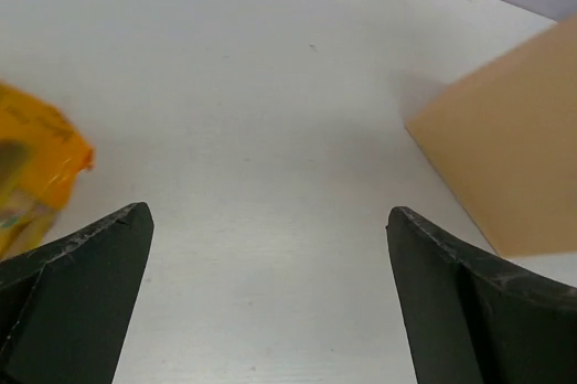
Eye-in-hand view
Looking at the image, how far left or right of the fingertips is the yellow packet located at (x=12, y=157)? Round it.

I'd say 17 centimetres left.

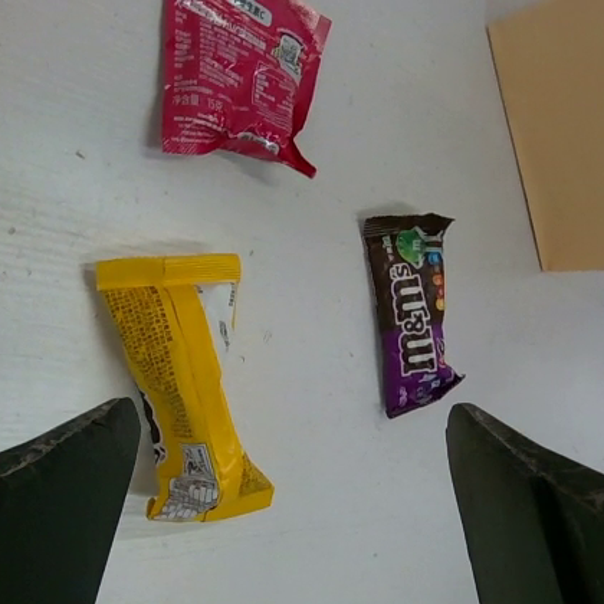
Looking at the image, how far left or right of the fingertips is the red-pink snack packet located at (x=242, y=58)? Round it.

I'd say 3 centimetres left.

